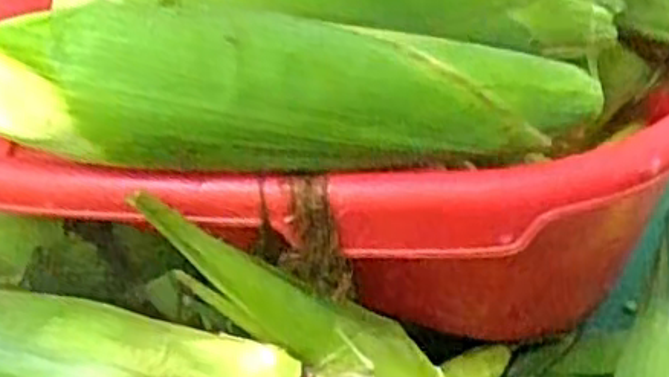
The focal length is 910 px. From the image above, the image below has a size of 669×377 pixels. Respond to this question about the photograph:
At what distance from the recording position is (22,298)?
42.9cm

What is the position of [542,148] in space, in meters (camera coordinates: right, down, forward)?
(0.085, -0.016, 0.374)

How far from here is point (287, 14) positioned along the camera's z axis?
0.378 metres

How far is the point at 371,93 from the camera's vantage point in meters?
0.358

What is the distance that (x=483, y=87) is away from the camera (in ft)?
1.180

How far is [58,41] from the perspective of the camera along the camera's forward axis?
0.352m

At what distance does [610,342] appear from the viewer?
1.836 ft

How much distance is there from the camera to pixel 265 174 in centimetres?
37.8

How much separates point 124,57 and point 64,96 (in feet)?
0.096

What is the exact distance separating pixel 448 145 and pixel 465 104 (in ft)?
0.060

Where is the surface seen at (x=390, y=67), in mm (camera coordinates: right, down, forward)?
(22, -47, 360)

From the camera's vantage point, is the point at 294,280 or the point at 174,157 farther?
the point at 294,280

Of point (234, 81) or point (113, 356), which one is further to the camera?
point (113, 356)

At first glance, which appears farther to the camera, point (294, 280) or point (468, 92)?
point (294, 280)

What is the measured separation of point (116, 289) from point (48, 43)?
9.15 inches

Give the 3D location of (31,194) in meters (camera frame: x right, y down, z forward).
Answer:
(-0.131, 0.003, 0.391)

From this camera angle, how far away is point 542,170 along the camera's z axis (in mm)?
379

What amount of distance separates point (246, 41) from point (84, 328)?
0.526 ft

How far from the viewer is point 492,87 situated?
1.180ft

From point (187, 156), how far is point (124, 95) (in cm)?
3.6

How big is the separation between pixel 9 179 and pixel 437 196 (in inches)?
7.25
